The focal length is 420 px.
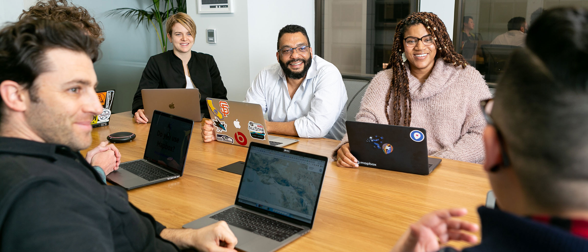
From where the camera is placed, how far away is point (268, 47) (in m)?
3.91

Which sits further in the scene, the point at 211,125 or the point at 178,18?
the point at 178,18

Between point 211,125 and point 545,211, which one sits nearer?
point 545,211

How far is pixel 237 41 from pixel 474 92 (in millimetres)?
2290

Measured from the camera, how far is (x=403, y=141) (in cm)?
161

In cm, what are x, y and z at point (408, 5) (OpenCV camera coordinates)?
(96, -101, 357)

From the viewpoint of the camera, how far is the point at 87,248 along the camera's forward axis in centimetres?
76

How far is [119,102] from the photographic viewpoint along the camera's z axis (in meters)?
4.62

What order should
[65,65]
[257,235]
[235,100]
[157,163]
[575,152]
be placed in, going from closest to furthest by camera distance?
[575,152] → [65,65] → [257,235] → [157,163] → [235,100]

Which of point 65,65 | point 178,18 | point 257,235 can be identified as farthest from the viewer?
point 178,18

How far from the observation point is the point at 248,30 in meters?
3.72

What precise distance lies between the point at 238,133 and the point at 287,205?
941 millimetres

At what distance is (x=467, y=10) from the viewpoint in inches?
128

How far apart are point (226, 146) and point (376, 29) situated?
89.5 inches

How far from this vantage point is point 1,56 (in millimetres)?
850

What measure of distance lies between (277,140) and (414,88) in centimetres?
77

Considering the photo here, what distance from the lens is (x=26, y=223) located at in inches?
28.2

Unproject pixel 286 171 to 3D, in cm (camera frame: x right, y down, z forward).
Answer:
(-2, 14, 126)

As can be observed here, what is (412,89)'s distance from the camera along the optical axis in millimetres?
2238

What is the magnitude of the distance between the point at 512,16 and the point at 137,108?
2.78 m

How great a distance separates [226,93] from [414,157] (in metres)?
2.18

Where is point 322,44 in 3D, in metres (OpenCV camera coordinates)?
(0.28, -0.81, 4.20)

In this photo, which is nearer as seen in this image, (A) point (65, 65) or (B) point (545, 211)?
(B) point (545, 211)
